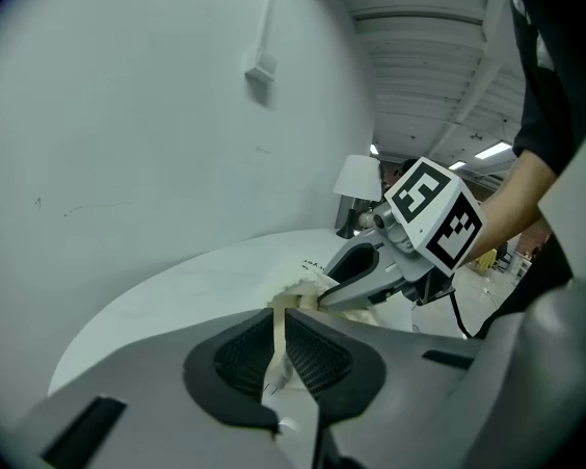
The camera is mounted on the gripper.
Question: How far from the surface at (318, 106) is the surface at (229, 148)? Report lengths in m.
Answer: 0.560 metres

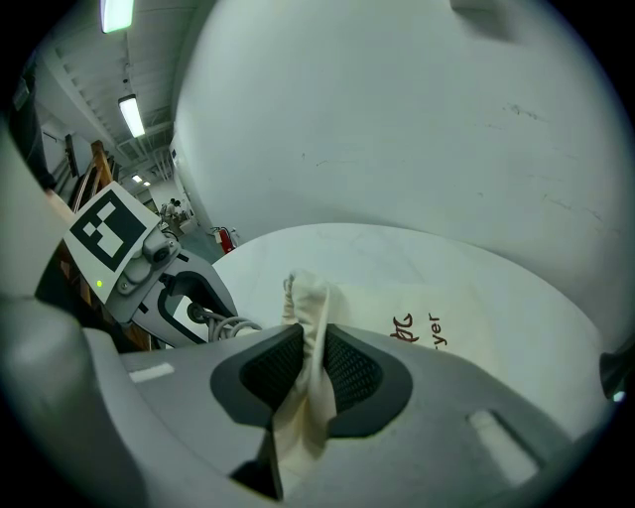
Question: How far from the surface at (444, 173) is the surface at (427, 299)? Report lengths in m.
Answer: 0.270 metres

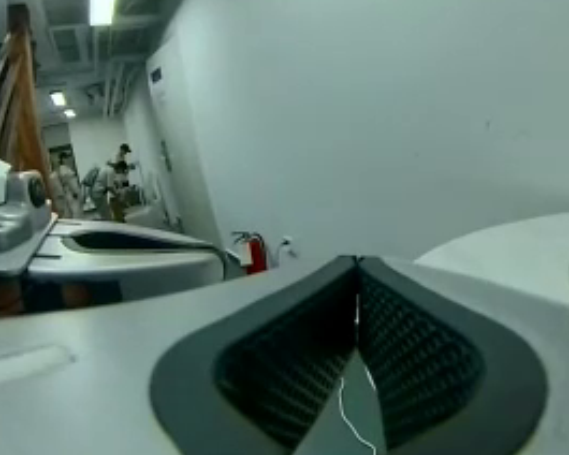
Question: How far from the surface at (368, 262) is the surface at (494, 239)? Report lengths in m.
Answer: 0.635 metres

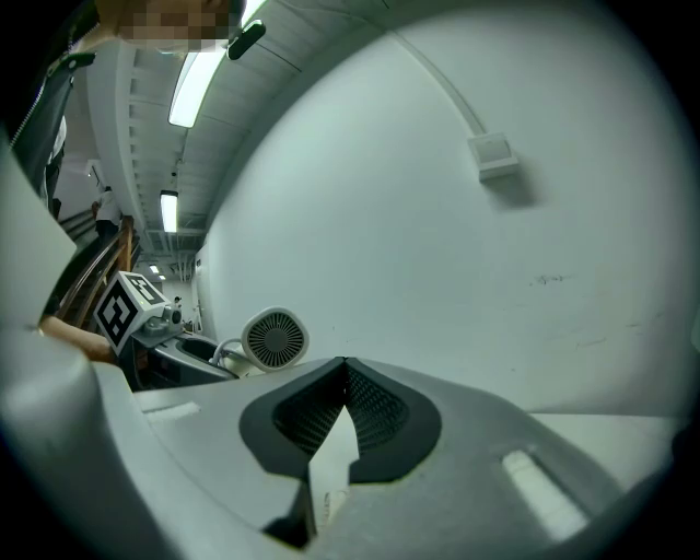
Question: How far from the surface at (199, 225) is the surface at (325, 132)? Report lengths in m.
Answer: 3.187 metres

